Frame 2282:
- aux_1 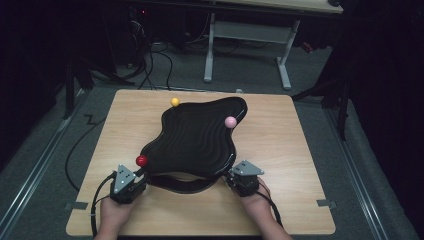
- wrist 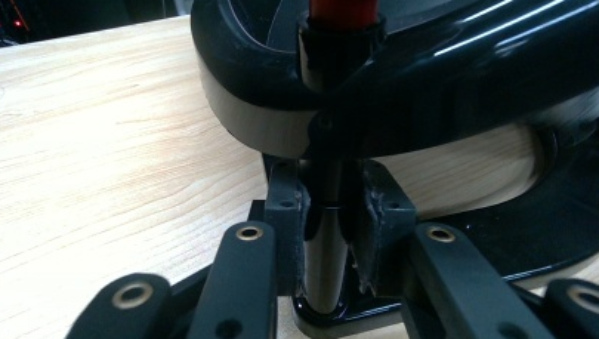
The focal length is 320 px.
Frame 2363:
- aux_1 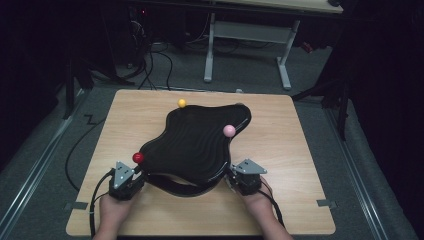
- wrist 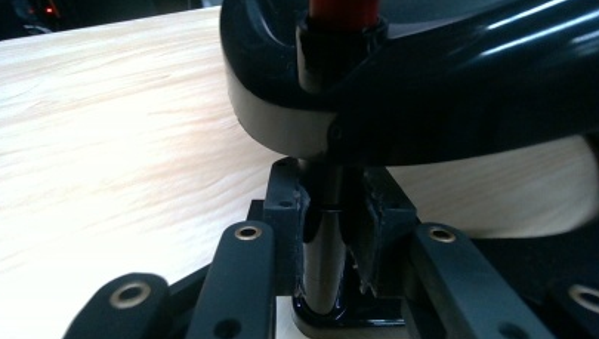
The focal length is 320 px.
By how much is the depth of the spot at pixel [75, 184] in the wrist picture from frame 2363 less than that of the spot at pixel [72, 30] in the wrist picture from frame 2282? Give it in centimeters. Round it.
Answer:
119 centimeters.
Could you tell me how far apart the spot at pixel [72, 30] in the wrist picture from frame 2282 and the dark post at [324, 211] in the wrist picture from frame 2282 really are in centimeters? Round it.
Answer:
About 175 centimeters.
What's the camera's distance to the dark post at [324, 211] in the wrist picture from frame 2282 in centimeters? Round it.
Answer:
About 9 centimeters.
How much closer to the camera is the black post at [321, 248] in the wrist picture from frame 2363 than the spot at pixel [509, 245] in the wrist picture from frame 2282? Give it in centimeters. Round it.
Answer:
6 centimeters.
